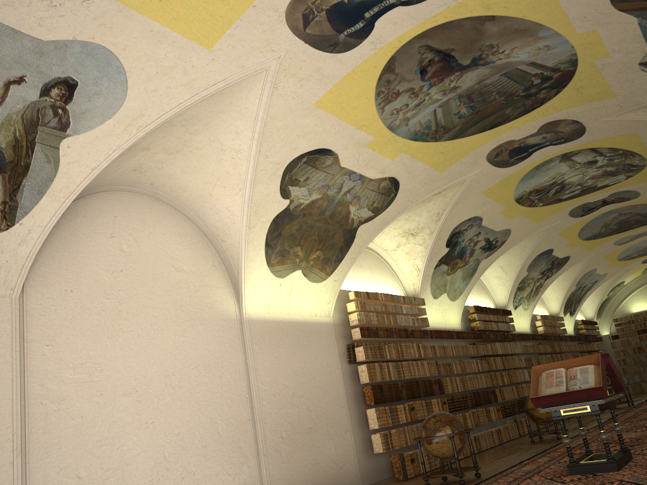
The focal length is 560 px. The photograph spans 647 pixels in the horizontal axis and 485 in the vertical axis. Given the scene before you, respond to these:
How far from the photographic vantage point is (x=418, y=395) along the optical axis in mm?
15651

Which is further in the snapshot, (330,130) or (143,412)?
(330,130)

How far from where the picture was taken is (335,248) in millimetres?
14082

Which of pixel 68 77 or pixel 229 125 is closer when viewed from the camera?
pixel 68 77

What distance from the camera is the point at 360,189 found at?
1326cm

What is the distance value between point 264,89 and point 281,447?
23.6ft

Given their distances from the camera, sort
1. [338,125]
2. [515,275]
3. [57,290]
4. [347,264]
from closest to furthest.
[57,290] < [338,125] < [347,264] < [515,275]

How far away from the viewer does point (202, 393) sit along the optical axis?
35.1 feet

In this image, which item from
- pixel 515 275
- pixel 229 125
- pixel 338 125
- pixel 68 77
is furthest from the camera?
pixel 515 275

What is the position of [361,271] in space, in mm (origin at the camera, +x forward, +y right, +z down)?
(16595, 1114, 538)

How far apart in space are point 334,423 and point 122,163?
7.64 m

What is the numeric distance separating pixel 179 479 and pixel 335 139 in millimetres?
7055

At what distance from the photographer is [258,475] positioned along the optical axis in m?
11.1

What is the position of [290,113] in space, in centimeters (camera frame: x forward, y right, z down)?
(1026, -61, -256)

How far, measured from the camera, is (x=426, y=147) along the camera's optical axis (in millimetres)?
13081

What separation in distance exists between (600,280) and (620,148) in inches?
771

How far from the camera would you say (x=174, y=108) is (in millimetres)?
8937

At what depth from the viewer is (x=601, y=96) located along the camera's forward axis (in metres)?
12.1

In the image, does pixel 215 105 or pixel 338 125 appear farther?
pixel 338 125

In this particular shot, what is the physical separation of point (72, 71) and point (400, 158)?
297 inches

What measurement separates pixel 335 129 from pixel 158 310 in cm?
490

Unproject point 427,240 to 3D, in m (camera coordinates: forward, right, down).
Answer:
(17.22, 3.19, -0.39)

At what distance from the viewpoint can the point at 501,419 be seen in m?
19.6
